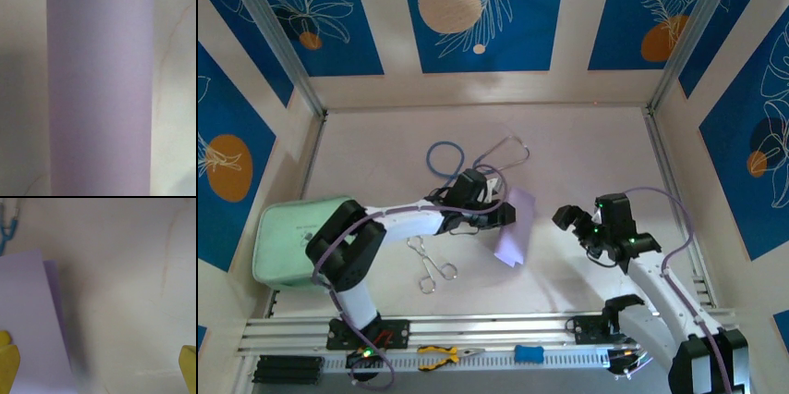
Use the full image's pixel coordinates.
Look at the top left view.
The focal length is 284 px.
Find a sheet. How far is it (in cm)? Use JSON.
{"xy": [100, 107], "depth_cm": 5.4}
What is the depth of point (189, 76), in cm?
29.6
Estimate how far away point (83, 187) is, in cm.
5.6
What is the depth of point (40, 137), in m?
0.16
